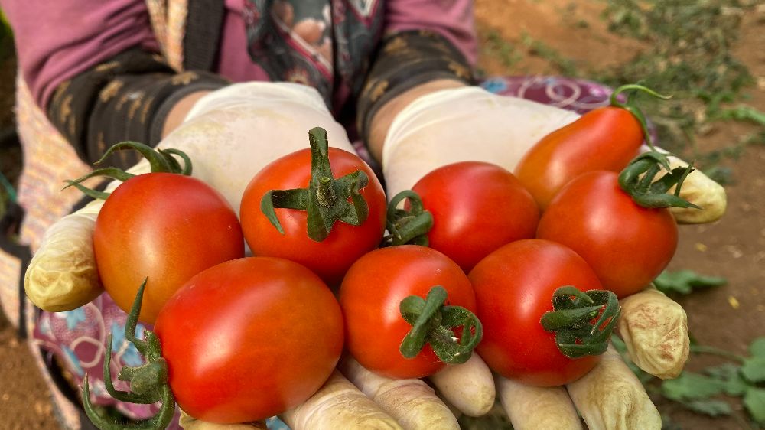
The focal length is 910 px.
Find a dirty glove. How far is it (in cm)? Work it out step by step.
Location: (506, 147)
Edge pixels: (439, 92), (657, 427)
Size in pixels = √((657 − 439)² + (427 − 92)²) = 400 px
True size ≈ 16.8 cm
Depth = focal length × true size ÷ size in pixels = 910 × 16.8 ÷ 400 = 38.2 cm
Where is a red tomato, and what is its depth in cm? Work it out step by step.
Location: (249, 340)
Edge pixels: (169, 370), (337, 304)
Size in pixels = √((337 − 169)² + (370 − 304)²) = 180 px
True size ≈ 5.3 cm
Depth = focal length × true size ÷ size in pixels = 910 × 5.3 ÷ 180 = 26.8 cm
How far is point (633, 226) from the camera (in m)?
0.30
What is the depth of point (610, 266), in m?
0.30
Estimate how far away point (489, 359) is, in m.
0.29
